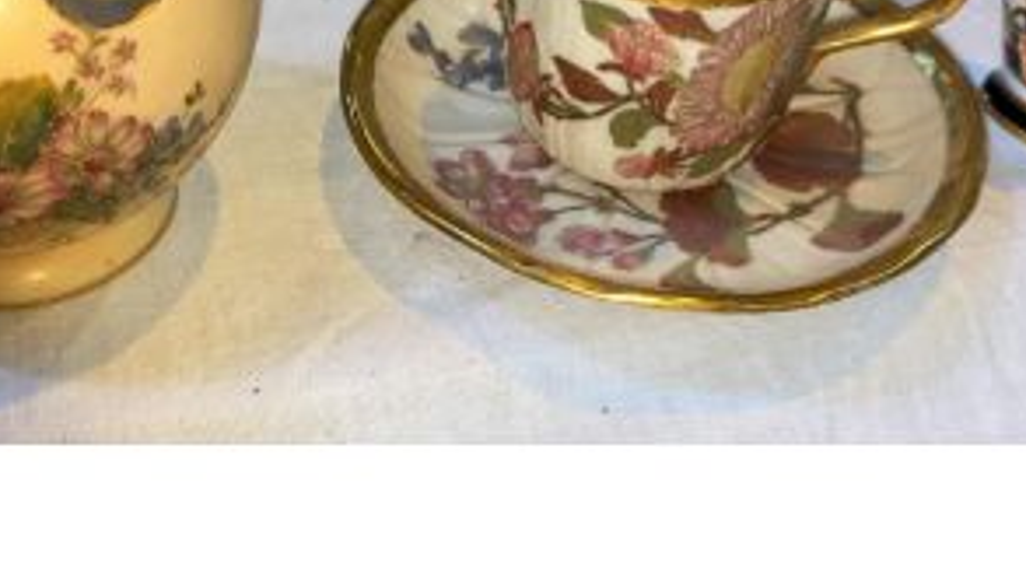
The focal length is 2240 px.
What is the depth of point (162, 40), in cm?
37.0
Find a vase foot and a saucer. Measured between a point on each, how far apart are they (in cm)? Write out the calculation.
Vase foot: at (33, 264), depth ≈ 40.1 cm
Saucer: at (663, 250), depth ≈ 41.4 cm
Difference in the image plane ≈ 11.4 cm
Depth difference = 41.4 - 40.1 = 1.3 cm
Straight-line distance = √(difference in the image plane² + depth difference²) = √(11.4² + 1.3²) = 11.5 cm
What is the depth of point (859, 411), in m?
0.40
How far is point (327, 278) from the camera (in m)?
0.42
